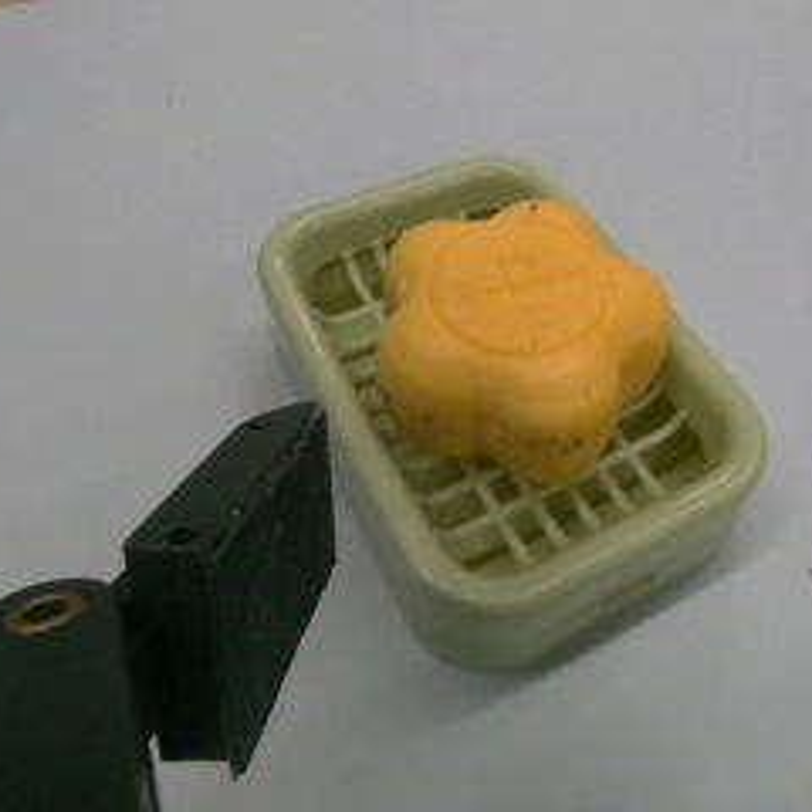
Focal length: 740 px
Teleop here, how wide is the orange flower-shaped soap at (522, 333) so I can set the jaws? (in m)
0.061

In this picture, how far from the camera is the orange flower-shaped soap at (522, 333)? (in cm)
14.5

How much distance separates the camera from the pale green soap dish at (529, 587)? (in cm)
13.8

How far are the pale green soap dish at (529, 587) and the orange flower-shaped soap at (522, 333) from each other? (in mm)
49

